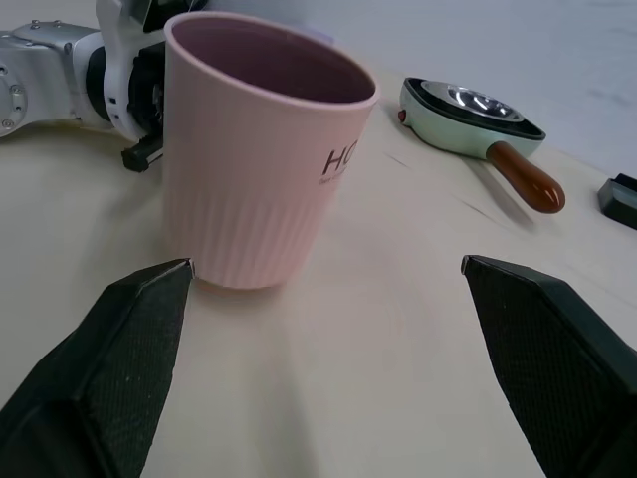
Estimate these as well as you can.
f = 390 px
Pixel (297, 284) nearer to the lens than pixel (279, 168)? Yes or no?
no
Camera distance of pixel (304, 134)? Tell me briefly.
Roughly 13.8 cm from the viewpoint.
What distance is the mug at pixel (262, 169) from the camera at? Tell me briefly.
The mug at pixel (262, 169) sits about 14.5 cm away.
How far does pixel (230, 179) lie from the point of view of this shot? Tell me briefly.
14.8 cm from the camera.
